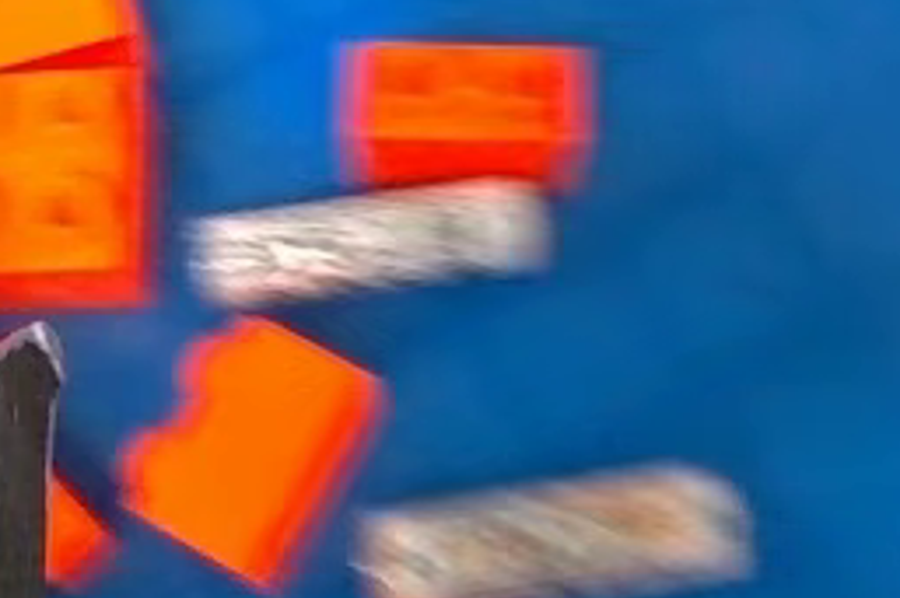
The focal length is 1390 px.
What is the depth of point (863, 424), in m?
0.190
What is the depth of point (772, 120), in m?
0.207
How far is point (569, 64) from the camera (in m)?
0.202
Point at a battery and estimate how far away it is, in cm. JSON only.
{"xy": [642, 529], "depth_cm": 18.0}
